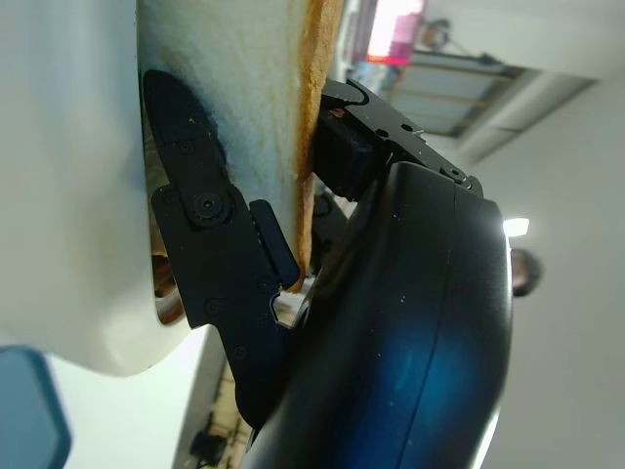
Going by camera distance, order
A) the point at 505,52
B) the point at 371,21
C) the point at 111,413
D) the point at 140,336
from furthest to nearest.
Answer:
the point at 505,52, the point at 371,21, the point at 111,413, the point at 140,336

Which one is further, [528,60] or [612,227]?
[528,60]

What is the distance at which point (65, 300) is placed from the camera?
8.6 cm

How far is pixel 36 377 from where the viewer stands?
0.746 ft

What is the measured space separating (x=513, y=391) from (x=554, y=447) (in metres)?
0.557

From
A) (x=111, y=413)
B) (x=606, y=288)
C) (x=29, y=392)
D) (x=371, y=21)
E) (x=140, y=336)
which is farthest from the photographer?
(x=606, y=288)

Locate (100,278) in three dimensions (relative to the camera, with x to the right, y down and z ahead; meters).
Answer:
(-0.058, 0.014, 0.084)

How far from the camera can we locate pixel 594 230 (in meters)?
2.679

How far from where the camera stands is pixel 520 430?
2626mm

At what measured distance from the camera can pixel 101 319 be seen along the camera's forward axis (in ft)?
0.288

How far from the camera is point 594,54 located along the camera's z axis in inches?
107.65

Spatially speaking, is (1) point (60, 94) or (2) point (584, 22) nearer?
(1) point (60, 94)

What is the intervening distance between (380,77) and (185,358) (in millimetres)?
1803

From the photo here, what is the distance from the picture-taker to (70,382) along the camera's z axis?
26.3 cm

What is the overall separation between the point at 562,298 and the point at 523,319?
16.55 inches

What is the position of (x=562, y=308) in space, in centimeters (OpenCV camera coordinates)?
(243.2, 73.8, 270.4)

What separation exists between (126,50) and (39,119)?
0.026 metres

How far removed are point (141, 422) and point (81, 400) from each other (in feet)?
0.543

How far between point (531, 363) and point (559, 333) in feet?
1.274

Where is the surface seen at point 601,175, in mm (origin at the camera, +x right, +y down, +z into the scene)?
(2924, -528, 2794)

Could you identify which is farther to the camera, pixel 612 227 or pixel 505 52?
pixel 505 52

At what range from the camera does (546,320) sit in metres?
2.789

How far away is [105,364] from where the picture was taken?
95mm
